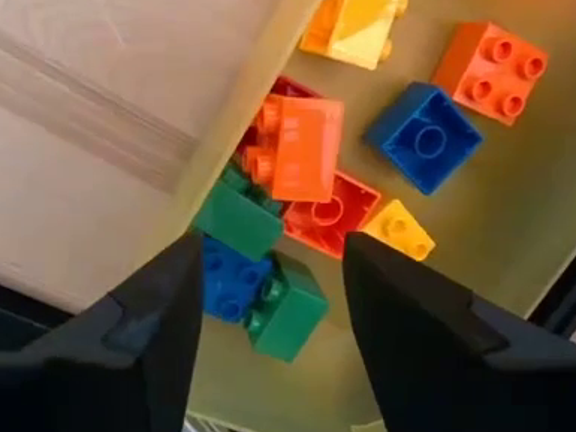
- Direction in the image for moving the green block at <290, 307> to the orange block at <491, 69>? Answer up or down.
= up
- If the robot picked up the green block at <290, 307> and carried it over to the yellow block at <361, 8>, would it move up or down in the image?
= up
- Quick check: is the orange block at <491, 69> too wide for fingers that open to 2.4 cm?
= Yes.
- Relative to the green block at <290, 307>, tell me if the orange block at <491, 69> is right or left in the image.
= right
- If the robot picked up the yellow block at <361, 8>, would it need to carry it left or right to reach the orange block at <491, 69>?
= right
